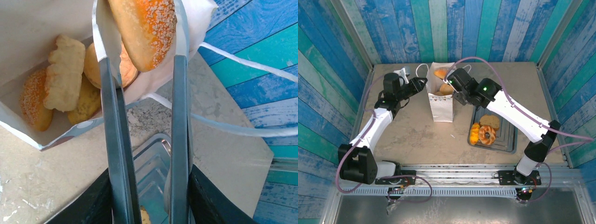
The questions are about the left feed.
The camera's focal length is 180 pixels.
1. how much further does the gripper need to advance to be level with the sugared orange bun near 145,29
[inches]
3
